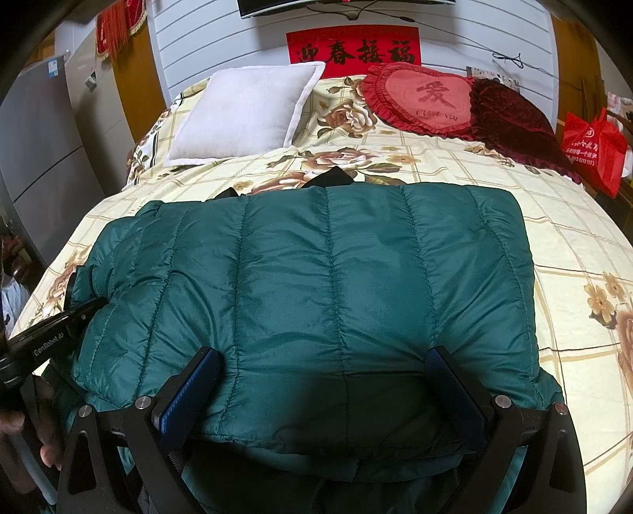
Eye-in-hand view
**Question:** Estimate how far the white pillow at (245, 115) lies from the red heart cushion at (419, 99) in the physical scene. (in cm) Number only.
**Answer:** 54.5

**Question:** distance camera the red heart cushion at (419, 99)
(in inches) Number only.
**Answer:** 22.7

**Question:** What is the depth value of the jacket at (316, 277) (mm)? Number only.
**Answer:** 121

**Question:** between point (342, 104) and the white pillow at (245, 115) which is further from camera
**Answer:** point (342, 104)

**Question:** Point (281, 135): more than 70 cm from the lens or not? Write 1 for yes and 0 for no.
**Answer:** 0

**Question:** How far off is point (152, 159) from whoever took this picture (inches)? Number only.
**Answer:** 26.3

